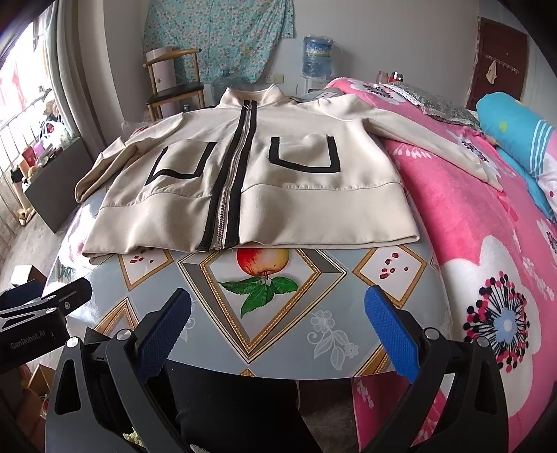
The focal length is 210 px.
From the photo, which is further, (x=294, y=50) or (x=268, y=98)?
(x=294, y=50)

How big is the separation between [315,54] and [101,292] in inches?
77.61

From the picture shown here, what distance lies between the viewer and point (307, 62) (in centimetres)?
140.7

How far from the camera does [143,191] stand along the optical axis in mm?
294

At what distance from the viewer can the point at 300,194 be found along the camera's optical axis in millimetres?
283

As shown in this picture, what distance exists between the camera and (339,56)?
1447 mm

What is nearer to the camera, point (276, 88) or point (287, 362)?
point (287, 362)

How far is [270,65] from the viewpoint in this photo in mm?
1545

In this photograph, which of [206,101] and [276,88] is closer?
[276,88]

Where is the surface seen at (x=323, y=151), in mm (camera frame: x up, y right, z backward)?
(143, 85, -363)

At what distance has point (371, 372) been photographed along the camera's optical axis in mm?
149

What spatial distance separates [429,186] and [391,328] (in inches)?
12.23

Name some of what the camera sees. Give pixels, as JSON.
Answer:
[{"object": "pink flowered blanket", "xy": [487, 244]}]

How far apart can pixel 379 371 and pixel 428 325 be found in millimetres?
69

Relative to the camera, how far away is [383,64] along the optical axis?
4.811 feet

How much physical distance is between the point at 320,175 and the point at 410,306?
8.71 inches

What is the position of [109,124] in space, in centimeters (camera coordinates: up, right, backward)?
(89.2, -140.7, -122.4)

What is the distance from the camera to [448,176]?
281 mm
